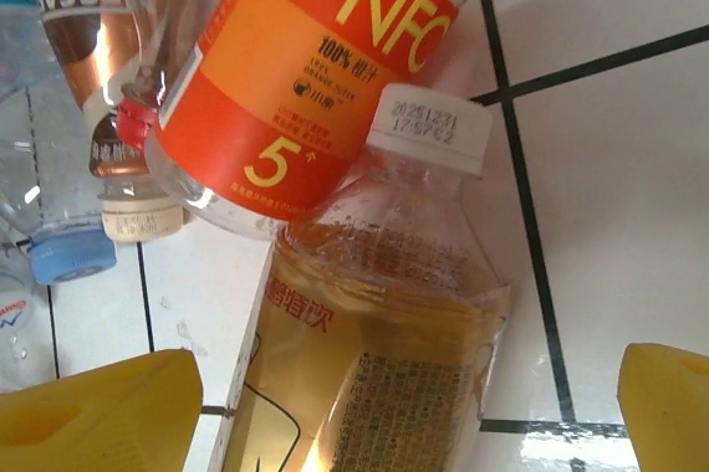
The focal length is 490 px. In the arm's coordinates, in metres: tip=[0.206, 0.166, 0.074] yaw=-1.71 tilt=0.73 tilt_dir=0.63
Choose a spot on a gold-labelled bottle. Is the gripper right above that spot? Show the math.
Gold-labelled bottle: pixel (373, 355)
Where the gripper would land: (442, 353)
Error right in the image ~ -0.010 m
Error up in the image ~ 0.001 m
Image right, in the arm's axes = (cos(yaw), sin(yaw)) = (cos(-1.71), sin(-1.71)) = (-0.139, -0.990)
Image up, in the arm's axes = (-sin(yaw), cos(yaw)) = (0.990, -0.139)
Move = error right * image right + error up * image up = -0.010 * (-0.139, -0.990) + 0.001 * (0.990, -0.139) = (0.002, 0.010) m
Target = tip + move = (0.206, 0.166) + (0.002, 0.010) = (0.208, 0.176) m
Length of the move = sqrt(0.002**2 + 0.010**2) = 0.010 m
Lined up (within 0.02 m)? 0.010 < 0.02, so yes
